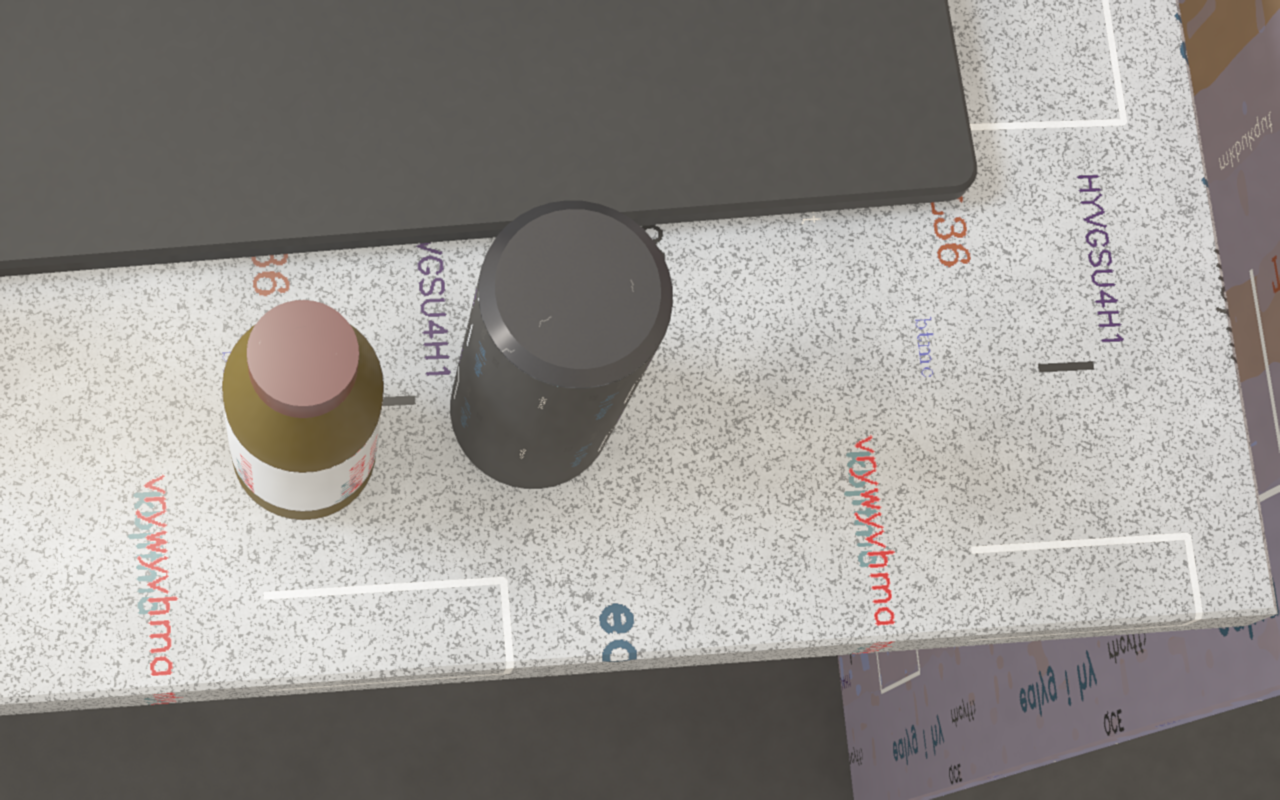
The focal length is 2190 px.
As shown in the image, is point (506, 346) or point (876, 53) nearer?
point (506, 346)

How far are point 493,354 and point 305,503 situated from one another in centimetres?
11.0

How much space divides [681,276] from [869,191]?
2.76 inches

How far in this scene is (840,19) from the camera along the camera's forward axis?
0.756m

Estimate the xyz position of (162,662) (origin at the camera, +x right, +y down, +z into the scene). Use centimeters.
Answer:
(-14.8, 8.1, 67.9)

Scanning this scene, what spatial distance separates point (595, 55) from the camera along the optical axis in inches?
29.10

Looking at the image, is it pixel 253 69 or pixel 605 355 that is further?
pixel 253 69

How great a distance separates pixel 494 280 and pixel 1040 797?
110.3 cm

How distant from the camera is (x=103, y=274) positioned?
70.8 cm

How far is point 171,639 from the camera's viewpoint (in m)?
0.681

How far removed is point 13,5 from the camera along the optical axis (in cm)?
71.4

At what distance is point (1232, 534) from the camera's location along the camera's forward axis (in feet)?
2.431

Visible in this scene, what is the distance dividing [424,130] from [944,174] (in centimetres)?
17.7

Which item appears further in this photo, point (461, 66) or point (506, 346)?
point (461, 66)

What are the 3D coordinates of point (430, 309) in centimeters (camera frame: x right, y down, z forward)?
(-6.9, -3.0, 72.1)

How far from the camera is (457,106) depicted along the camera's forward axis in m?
0.727

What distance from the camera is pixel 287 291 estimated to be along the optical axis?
2.347 ft

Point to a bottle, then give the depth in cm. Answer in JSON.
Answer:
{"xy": [303, 410], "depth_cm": 59.5}
